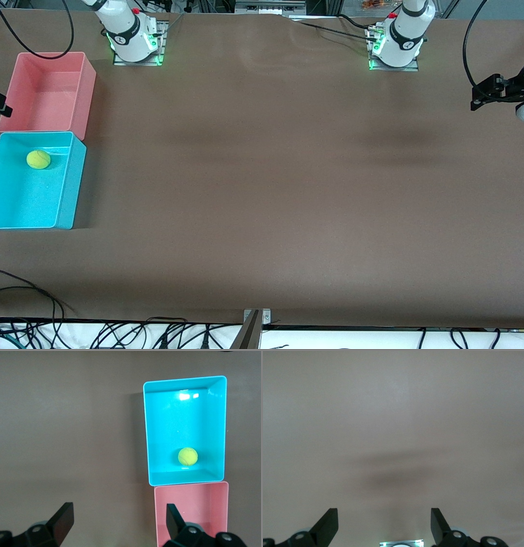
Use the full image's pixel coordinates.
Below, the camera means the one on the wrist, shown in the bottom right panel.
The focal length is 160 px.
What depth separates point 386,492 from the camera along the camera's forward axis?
63.1 cm

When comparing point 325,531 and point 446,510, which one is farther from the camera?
point 446,510

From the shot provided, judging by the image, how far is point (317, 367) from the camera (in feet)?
1.759

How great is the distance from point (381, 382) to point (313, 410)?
0.868ft

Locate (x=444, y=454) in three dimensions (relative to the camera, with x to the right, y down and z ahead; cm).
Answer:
(18.9, 1.3, 59.8)

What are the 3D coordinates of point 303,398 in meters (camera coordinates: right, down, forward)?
(-0.324, -0.186, 0.557)

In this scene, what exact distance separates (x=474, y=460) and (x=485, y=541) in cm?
56.3

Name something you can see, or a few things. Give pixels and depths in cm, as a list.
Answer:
- bare brown table (394, 412): 56.7 cm

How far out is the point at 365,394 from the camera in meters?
0.554

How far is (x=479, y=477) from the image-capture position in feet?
2.014

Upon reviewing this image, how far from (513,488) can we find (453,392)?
44.5cm

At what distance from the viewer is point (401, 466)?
0.609 meters

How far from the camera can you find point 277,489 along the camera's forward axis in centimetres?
62.7

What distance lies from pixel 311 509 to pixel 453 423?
2.160ft

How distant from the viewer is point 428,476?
616mm

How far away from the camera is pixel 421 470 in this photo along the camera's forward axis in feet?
2.007

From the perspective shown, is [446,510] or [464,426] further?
[446,510]

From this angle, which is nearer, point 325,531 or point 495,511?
point 325,531
